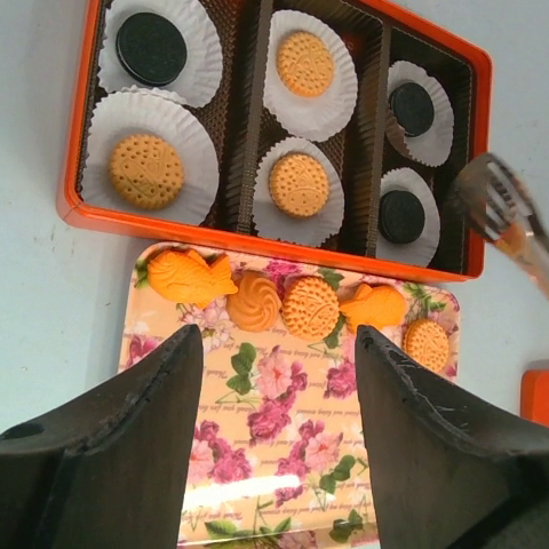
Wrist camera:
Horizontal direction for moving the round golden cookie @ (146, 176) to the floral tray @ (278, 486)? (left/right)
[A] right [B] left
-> [A]
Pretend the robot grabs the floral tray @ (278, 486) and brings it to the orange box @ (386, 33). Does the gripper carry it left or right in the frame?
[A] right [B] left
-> [A]
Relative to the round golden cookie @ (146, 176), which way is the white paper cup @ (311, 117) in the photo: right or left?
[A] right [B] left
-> [A]
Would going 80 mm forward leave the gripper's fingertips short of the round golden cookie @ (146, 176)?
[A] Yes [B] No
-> [A]
